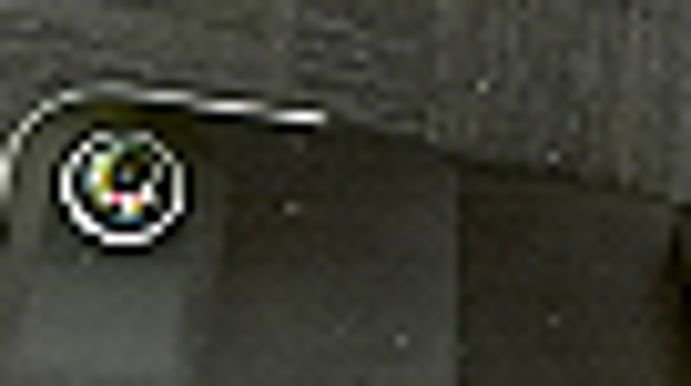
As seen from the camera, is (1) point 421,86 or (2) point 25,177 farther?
(1) point 421,86

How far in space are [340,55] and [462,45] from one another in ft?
0.381

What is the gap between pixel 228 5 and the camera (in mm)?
786

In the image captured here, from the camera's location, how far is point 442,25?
32.86 inches

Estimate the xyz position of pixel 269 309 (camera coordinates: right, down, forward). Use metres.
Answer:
(-0.037, 0.058, 0.450)

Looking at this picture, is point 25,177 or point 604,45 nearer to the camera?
point 25,177

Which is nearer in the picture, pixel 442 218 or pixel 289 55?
pixel 442 218

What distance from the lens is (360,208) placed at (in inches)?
19.05

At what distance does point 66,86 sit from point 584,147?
45.5 centimetres

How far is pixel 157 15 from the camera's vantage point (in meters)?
0.768

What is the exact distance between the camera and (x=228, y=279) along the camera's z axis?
44.9 cm

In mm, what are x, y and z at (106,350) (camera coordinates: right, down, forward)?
(-108, 73, 423)

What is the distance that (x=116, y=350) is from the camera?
42.4cm

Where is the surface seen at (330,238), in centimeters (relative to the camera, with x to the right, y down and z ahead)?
(-0.7, 2.4, 47.2)

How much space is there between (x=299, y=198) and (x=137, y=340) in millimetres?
109

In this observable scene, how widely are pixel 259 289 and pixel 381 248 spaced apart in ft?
0.227

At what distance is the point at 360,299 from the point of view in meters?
0.467

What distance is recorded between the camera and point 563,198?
574mm

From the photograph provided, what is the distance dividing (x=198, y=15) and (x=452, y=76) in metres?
0.226

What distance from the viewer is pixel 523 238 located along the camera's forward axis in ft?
1.810

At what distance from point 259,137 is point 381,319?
0.371 ft
